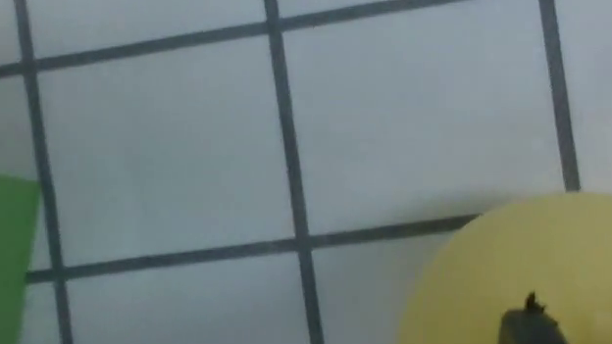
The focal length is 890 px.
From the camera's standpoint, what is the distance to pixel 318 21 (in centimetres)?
16.2

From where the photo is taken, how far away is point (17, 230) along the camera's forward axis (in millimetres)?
162

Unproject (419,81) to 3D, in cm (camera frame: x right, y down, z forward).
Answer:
(2.0, -1.6, 16.0)

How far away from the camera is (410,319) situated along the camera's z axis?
0.137m

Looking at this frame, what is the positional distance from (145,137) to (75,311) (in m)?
0.036

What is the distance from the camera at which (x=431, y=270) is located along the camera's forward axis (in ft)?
0.446

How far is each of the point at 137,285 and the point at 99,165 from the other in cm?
2.4

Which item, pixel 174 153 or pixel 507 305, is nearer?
pixel 507 305

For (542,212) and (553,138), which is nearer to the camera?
(542,212)

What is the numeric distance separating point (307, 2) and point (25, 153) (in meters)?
0.062

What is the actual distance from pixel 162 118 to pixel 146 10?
21mm

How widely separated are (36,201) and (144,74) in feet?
0.106

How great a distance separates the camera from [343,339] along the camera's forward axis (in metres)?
0.163

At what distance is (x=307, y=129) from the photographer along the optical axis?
163 mm

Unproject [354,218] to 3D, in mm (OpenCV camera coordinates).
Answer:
(9, 8, 162)

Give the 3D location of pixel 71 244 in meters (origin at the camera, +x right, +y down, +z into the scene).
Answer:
(-0.045, 0.014, 0.170)

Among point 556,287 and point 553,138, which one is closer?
point 556,287

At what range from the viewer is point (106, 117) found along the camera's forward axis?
169 mm

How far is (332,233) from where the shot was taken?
162 millimetres

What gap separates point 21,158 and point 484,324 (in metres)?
0.095

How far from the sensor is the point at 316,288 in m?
0.163
